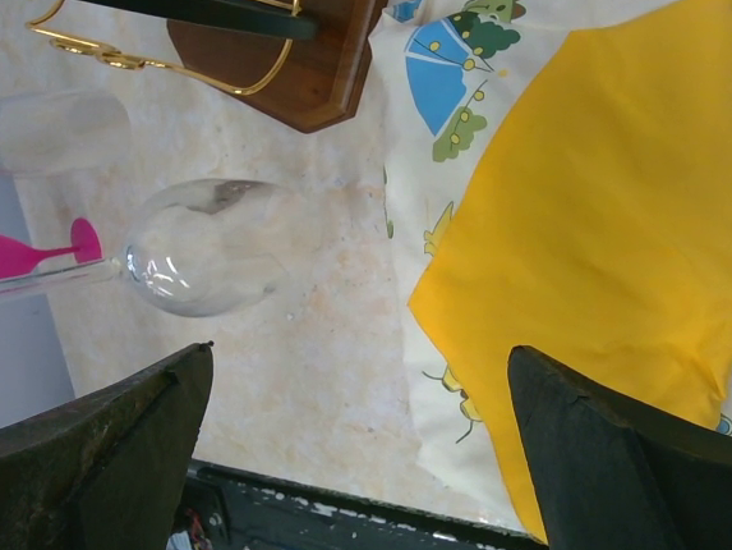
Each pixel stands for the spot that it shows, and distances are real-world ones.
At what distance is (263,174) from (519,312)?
24.7 cm

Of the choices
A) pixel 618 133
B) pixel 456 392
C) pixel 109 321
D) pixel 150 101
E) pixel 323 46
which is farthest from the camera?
pixel 109 321

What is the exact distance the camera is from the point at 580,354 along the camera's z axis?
260mm

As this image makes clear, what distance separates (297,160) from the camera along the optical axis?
39.4 centimetres

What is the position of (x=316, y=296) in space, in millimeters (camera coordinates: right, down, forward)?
(-41, 17, 412)

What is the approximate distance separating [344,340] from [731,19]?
30.8 centimetres

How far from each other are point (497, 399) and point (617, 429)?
0.217 metres

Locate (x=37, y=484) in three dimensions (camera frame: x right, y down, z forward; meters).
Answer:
(-0.047, 0.030, 0.071)

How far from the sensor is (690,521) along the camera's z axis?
0.067m

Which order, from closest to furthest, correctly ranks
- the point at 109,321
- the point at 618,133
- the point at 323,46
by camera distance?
the point at 618,133
the point at 323,46
the point at 109,321

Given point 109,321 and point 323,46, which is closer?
point 323,46

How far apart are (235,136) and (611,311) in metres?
0.328

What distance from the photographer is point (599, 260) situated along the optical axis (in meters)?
0.236

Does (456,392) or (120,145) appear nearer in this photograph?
(456,392)

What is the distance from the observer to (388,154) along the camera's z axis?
303 mm

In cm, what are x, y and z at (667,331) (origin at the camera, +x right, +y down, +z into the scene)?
(14.3, 2.7, 23.4)

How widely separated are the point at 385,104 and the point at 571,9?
0.357 feet

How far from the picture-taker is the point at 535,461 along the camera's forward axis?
126mm

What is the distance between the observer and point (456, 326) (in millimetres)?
299

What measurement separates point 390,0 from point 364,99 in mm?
62

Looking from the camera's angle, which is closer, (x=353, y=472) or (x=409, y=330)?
(x=409, y=330)

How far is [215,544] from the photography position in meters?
0.583

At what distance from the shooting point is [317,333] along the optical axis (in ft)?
1.379
